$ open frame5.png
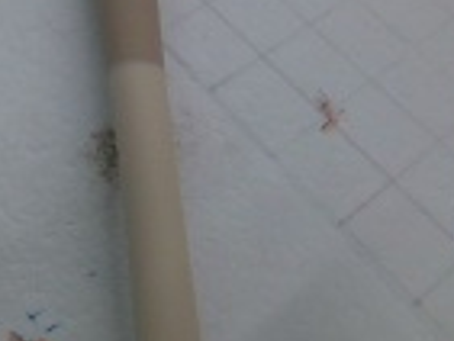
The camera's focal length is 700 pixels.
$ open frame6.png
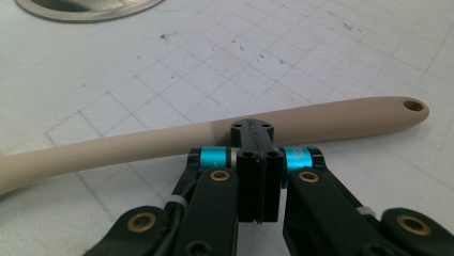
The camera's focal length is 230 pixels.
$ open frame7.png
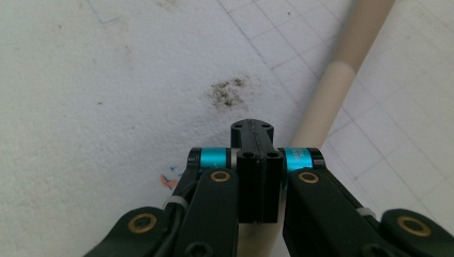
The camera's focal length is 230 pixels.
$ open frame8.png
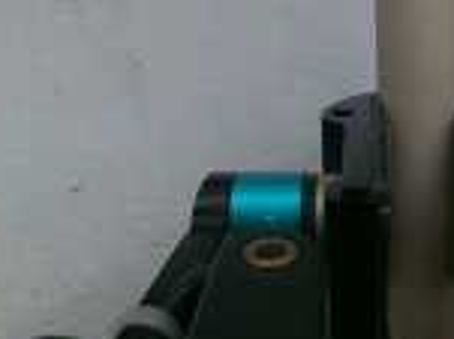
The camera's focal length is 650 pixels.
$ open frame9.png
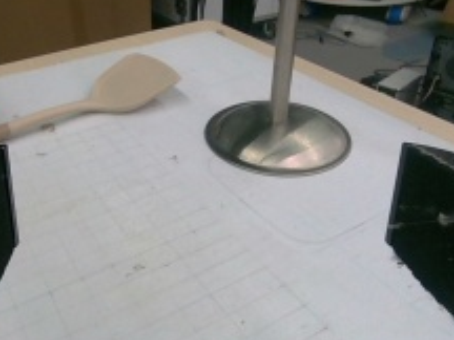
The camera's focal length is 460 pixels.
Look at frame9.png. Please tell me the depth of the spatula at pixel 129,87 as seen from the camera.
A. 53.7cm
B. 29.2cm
A.
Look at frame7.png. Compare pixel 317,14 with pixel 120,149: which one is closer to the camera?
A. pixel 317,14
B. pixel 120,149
B.
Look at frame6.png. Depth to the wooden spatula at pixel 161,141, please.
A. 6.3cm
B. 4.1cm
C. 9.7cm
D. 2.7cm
C.
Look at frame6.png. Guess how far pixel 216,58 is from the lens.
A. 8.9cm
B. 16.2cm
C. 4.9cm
B.
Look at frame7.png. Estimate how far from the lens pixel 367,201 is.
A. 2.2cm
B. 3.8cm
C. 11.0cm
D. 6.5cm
C.
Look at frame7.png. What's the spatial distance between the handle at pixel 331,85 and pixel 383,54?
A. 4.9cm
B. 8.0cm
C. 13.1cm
A.
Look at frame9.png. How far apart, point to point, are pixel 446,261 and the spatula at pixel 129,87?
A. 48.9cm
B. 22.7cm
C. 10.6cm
A.
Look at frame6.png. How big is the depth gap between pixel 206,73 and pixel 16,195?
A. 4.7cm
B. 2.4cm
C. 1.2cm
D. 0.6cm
A.
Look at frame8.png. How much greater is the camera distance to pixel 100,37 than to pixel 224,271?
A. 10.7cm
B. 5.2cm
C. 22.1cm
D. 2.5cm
A.
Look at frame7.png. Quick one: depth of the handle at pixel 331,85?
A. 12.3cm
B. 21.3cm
A.
